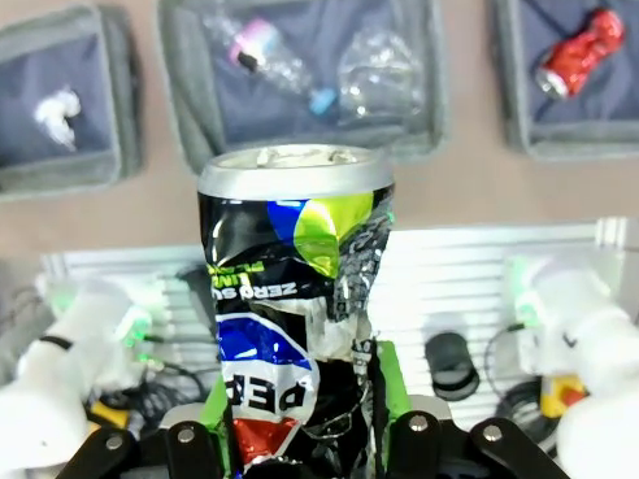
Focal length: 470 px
- What's the distance from my viewpoint to the spot at pixel <374, 68>, in centimeters?
- 51.6 cm
- What's the z-distance of the spot at pixel <327, 351> from the camera, in centimeters?
- 11.1 cm
- How far away does the spot at pixel <55, 5> sit from the point where this was shot, in centimeters?
- 50.3 cm
- depth from camera for the spot at pixel <337, 348>
[centimeters]
- 11.2 cm
- Please determine how far apart the spot at pixel <337, 166> and the spot at pixel <374, 68> are. [centimeters]
- 45.7 cm
- Given the spot at pixel <337, 166> and the spot at pixel <566, 391>, return the one closer to the camera.
- the spot at pixel <337, 166>
- Report the depth value at the spot at pixel <251, 86>. [centimeters]
- 53.0 cm
